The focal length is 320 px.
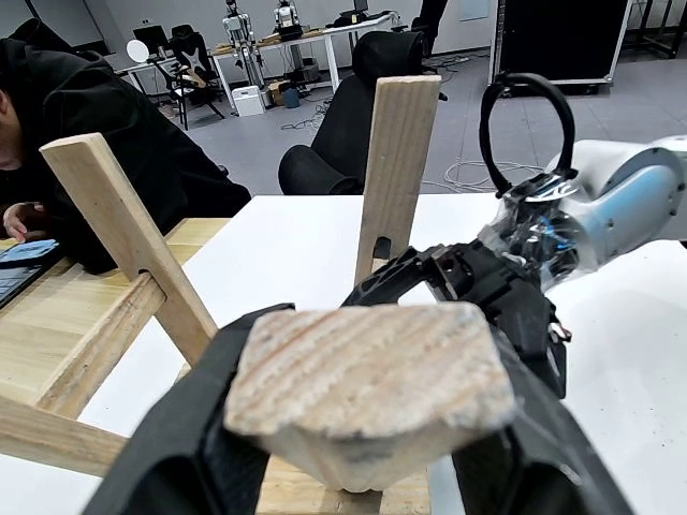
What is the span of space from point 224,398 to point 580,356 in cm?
31.9

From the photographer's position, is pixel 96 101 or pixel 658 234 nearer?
pixel 658 234

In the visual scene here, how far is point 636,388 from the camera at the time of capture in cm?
25.9

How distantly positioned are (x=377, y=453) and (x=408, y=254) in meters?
0.14

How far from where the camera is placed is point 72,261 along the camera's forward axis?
530mm

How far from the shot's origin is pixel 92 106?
0.53m

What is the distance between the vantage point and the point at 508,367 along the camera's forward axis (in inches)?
2.44

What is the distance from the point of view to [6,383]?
0.35 m

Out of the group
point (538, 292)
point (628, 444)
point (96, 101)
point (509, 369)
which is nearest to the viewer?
point (509, 369)

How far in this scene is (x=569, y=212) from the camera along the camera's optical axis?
7.03 inches

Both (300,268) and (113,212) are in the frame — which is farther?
(300,268)

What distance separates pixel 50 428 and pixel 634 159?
1.033 ft

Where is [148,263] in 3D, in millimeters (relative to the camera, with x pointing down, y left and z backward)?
(-10, 108, -173)

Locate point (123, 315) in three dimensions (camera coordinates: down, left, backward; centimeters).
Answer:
(1.7, 11.5, -16.4)

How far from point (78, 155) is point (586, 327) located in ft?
1.28

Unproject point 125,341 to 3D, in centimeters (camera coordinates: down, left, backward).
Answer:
(3.0, 11.4, -16.3)

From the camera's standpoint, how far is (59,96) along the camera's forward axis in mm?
510

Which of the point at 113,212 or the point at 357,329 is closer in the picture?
the point at 357,329

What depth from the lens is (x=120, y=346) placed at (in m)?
0.16

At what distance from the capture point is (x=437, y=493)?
22.0cm

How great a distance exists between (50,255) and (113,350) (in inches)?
21.43

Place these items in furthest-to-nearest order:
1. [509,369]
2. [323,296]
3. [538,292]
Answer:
[323,296] → [538,292] → [509,369]

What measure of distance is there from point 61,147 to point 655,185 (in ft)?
1.00
